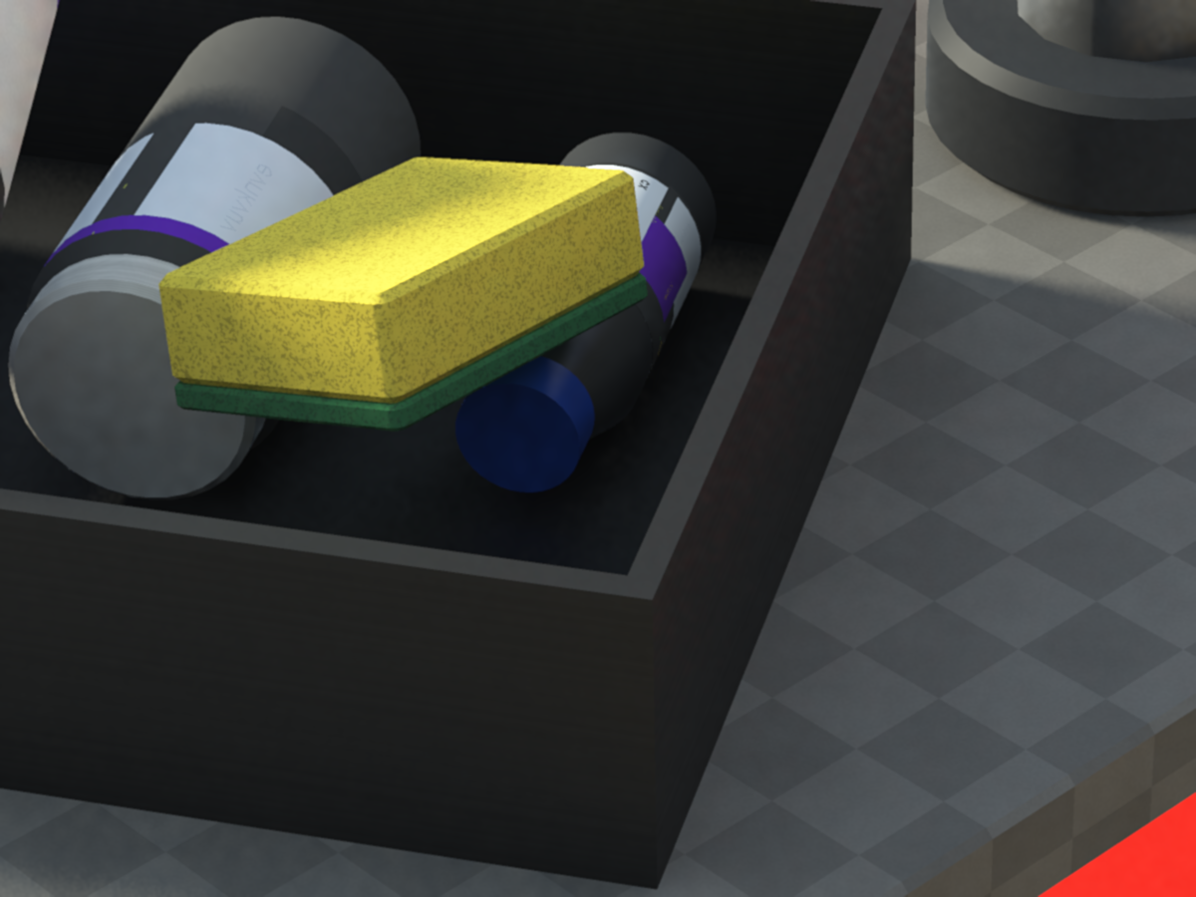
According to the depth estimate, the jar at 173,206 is 1085 mm from the camera.
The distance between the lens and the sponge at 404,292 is 1001 mm.
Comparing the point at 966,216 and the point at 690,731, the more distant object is the point at 966,216.
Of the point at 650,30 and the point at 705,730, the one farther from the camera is the point at 650,30.
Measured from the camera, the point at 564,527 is 1089 mm away.
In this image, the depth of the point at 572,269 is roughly 1052 mm.
